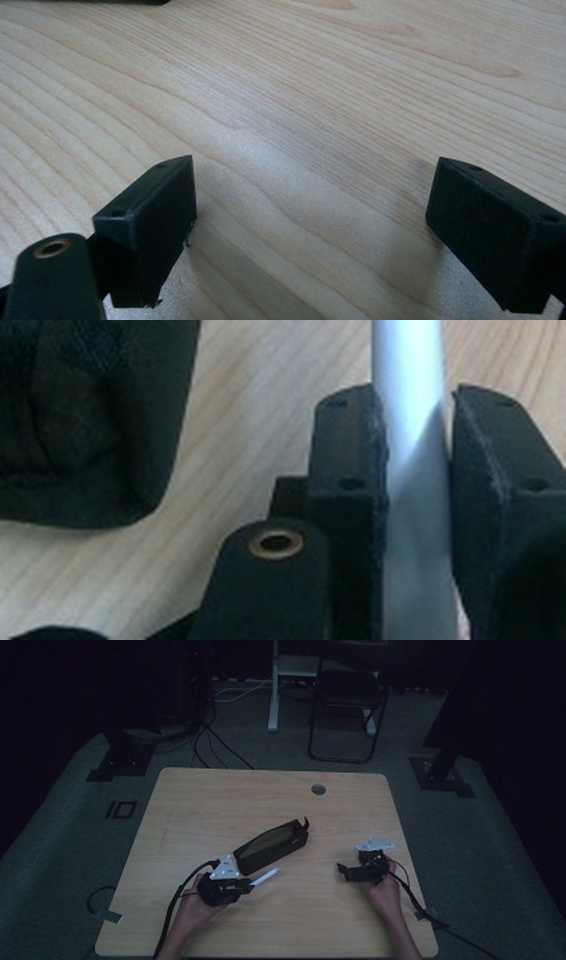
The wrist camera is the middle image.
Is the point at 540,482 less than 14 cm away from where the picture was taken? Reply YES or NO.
YES

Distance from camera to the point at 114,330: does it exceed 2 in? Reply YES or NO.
YES

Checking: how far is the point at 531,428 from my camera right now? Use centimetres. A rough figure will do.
Around 9 cm

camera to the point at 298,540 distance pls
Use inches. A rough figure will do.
Around 3 in

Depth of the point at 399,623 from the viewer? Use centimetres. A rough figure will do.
Around 10 cm

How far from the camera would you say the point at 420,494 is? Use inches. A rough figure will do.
Around 4 in

